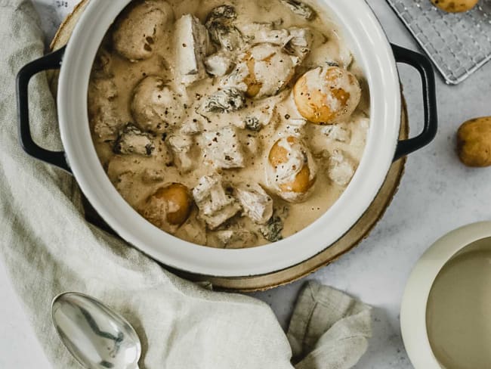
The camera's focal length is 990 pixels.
Find the distance between the small yellow potato at pixel (327, 94) and the camera. Answer in a sentence.
=> The distance between the lens and the small yellow potato at pixel (327, 94) is 73.2 centimeters.
Give your best guess for how wide the small yellow potato at pixel (327, 94) is. Answer in a sentence.
=> For the small yellow potato at pixel (327, 94), the width is 4.1 centimeters.
